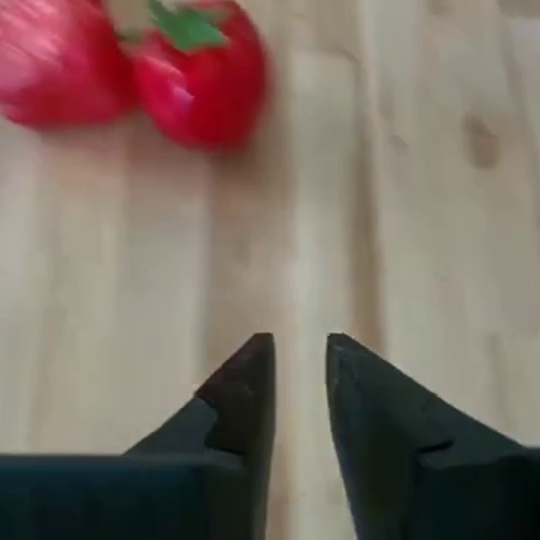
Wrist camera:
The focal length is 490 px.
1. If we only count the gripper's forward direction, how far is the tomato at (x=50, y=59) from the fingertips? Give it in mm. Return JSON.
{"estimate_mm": 130}
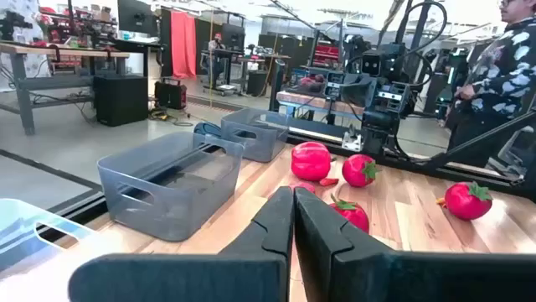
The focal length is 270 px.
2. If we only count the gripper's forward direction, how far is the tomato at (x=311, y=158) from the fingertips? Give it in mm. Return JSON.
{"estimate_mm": 411}
